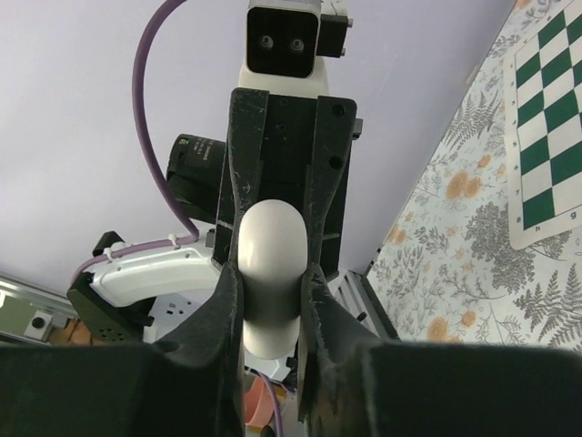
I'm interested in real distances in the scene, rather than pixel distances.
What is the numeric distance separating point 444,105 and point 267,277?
0.737 m

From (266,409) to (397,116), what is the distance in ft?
2.340

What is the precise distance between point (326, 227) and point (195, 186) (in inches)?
5.12

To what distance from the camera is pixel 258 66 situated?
0.793 ft

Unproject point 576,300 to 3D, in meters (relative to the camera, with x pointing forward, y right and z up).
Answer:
(0.345, 0.246, -0.071)

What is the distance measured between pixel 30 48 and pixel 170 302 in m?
0.544

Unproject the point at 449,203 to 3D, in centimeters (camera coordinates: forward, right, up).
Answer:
(58.8, 23.4, 2.2)

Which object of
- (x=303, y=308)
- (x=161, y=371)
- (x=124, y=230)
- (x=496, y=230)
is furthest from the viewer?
(x=124, y=230)

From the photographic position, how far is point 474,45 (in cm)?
73.3

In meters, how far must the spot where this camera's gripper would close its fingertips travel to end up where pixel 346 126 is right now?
0.104

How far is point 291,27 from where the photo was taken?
22.5cm

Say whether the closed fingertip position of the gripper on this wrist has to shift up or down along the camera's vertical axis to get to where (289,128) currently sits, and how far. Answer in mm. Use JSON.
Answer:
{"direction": "up", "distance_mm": 72}

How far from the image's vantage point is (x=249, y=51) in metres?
0.235

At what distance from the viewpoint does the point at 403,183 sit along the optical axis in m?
0.806

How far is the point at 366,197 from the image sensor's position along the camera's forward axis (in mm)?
810

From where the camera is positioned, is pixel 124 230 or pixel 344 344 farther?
pixel 124 230

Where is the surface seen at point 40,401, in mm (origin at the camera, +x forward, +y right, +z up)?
(30, -20, -15)

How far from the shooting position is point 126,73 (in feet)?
2.312

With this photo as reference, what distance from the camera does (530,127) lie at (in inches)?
18.94

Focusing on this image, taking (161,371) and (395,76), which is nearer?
(161,371)

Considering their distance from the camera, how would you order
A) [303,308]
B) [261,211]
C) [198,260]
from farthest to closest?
[198,260]
[261,211]
[303,308]

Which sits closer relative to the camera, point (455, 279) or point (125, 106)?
point (455, 279)

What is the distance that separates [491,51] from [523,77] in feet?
0.451

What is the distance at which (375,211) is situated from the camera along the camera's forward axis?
82.1 cm

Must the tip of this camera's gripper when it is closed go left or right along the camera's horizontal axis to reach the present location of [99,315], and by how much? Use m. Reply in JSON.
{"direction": "left", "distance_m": 0.215}

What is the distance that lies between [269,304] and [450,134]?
0.620m

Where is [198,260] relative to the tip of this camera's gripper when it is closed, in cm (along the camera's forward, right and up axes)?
(23.1, -8.4, -2.1)
